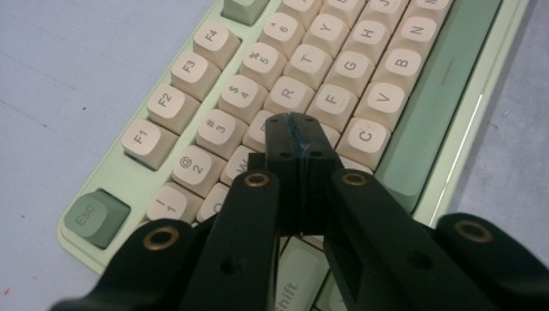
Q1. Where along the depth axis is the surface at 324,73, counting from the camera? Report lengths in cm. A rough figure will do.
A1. around 13 centimetres

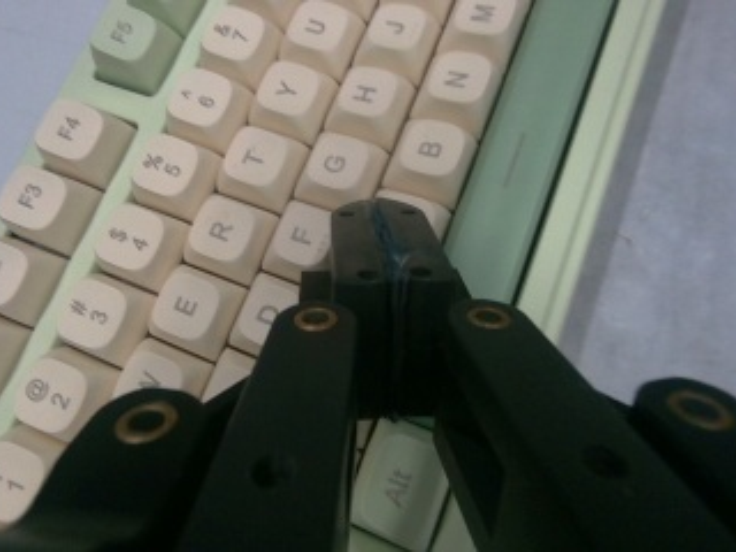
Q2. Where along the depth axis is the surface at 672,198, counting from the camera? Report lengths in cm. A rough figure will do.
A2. around 13 centimetres

